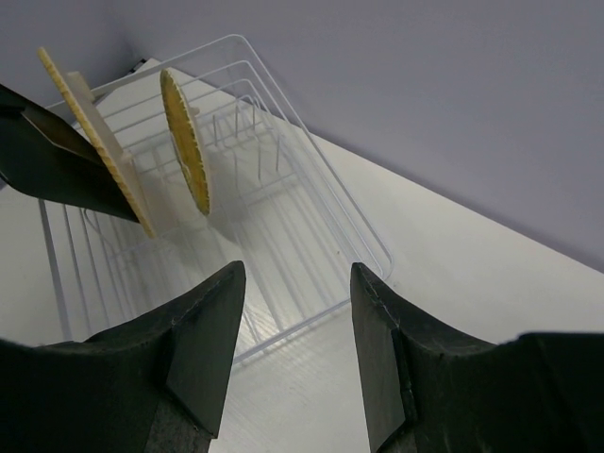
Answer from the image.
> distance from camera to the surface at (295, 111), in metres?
approximately 0.559 m
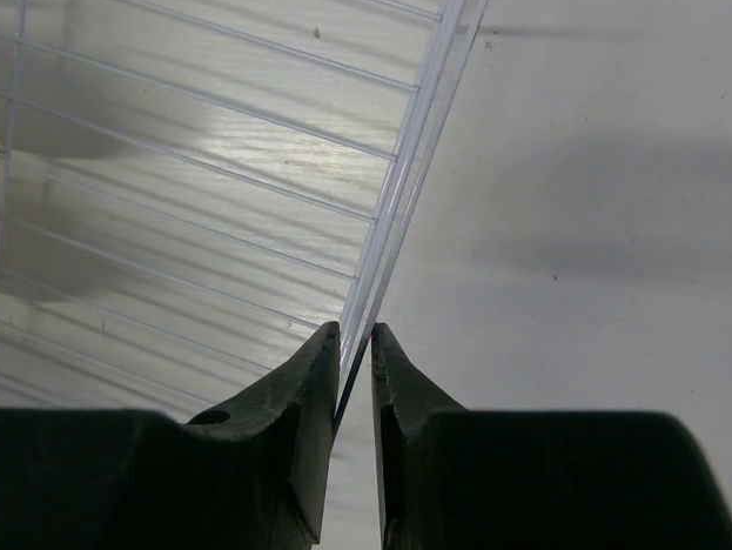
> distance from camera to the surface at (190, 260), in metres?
approximately 0.254 m
